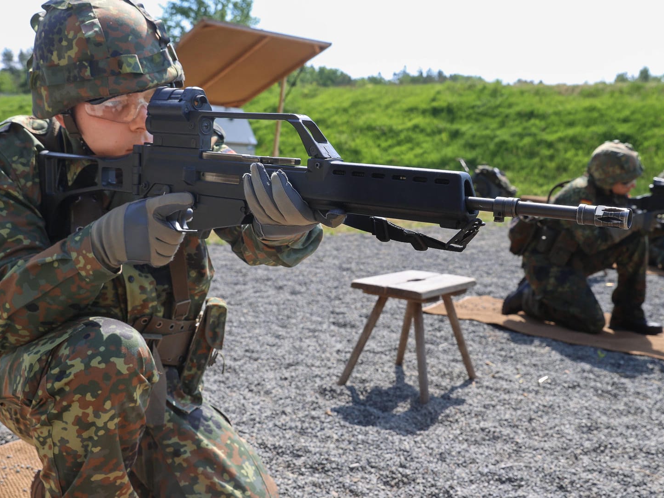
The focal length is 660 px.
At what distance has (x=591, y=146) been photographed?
20.9 metres

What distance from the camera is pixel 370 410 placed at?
3.88 m

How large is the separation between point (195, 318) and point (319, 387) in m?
1.80

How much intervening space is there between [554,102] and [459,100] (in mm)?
3523

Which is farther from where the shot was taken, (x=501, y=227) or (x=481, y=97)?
(x=481, y=97)

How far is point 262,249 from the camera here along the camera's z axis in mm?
2529

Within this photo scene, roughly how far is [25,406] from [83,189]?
0.74 meters

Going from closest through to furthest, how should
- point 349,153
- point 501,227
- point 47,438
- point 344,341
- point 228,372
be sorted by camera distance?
1. point 47,438
2. point 228,372
3. point 344,341
4. point 501,227
5. point 349,153

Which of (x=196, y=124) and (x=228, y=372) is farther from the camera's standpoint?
(x=228, y=372)

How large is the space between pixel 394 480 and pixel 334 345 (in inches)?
86.1

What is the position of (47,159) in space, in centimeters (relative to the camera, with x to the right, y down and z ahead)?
(-97, -31, 233)

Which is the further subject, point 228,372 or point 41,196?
point 228,372

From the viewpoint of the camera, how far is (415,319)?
4.32 meters

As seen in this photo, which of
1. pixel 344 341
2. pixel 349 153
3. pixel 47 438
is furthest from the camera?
pixel 349 153

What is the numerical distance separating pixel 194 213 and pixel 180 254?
297 millimetres

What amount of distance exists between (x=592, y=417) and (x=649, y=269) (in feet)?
20.1

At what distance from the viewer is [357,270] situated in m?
8.23

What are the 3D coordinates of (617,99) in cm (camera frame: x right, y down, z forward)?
(1030, -538, 2314)

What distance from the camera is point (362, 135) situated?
23.6 meters

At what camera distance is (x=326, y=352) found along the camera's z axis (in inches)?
195

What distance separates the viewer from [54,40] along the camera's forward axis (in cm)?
225

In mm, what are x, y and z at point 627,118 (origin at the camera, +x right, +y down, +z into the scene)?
(10091, -4457, 21912)

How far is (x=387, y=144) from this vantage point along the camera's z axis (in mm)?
22969
